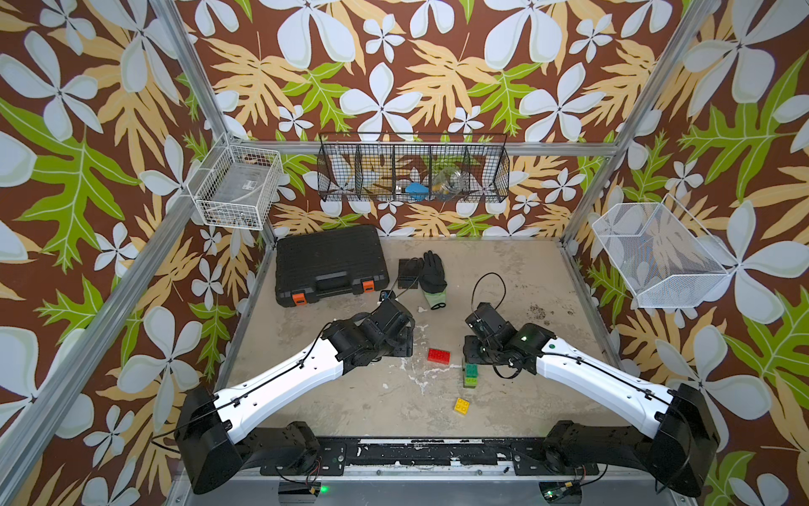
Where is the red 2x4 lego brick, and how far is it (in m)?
(444, 357), 0.897 m
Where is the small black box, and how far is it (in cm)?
(408, 273), 106.1 cm
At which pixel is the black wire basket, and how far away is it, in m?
(366, 166), 0.987 m
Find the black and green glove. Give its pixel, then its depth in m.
(432, 282), 1.079 m
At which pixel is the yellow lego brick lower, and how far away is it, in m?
(462, 406), 0.819 m
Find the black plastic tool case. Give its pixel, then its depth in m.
(334, 262), 1.066 m
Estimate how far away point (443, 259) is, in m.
1.15
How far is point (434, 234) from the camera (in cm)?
125.8
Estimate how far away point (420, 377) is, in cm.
88.4
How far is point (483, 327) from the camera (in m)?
0.63
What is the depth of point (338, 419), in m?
0.82
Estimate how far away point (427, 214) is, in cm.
117.0
